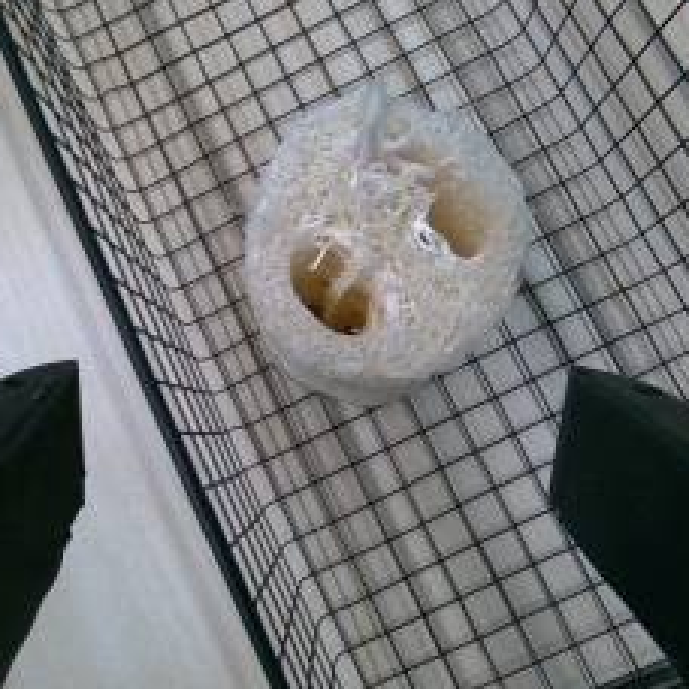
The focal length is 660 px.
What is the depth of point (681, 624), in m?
0.073
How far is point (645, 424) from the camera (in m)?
0.079
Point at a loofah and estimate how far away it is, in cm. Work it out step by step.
Position in the image: (385, 285)
Edges: (253, 211), (514, 288)
Apparent size = sqrt((514 - 253)^2 + (288 - 211)^2) = 272 px
True size ≈ 5.9 cm
Distance from the camera = focal length * true size / apparent size = 660 * 5.9 / 272 = 14.3 cm
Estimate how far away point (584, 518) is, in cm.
9.2
